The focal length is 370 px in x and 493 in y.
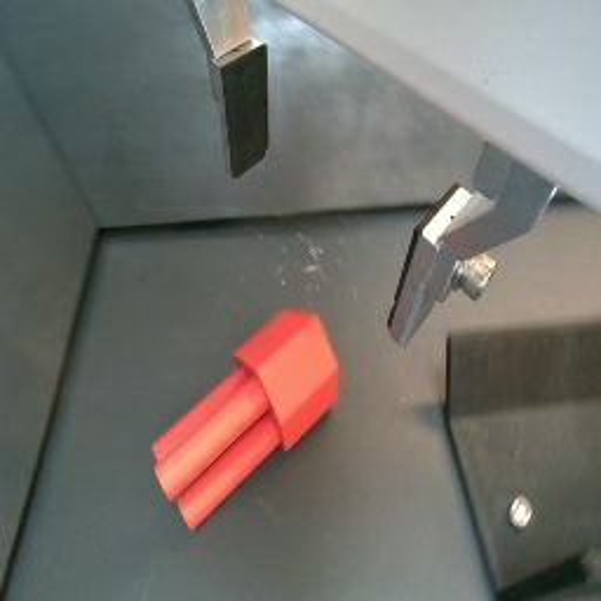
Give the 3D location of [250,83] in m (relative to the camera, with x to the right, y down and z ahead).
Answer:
(-0.018, -0.070, 0.155)

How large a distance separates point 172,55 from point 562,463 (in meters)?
0.346

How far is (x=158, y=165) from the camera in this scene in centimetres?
30.2

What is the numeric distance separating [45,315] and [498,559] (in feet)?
0.965

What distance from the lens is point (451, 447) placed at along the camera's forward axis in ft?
0.741

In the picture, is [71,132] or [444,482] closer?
[444,482]

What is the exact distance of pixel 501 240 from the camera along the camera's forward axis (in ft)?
0.314

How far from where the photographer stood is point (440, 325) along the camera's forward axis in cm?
26.9

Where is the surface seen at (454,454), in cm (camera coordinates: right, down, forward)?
(9.8, 7.0, 22.4)

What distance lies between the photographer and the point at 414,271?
0.121 meters

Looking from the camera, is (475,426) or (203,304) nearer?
(475,426)

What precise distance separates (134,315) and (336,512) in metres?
0.176

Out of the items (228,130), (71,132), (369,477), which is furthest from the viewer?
(71,132)

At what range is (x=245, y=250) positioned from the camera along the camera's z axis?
30.4cm

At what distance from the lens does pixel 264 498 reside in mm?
211

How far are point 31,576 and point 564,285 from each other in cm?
38.4

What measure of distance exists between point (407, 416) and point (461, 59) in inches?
7.83

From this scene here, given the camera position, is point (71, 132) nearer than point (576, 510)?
No

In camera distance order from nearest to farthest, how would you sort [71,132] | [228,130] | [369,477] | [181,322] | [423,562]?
[228,130], [423,562], [369,477], [181,322], [71,132]

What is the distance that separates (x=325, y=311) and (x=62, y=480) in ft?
0.611

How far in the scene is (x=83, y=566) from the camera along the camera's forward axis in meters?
0.194

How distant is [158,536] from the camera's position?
201mm

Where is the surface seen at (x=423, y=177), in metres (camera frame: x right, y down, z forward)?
(0.112, -0.081, 0.315)
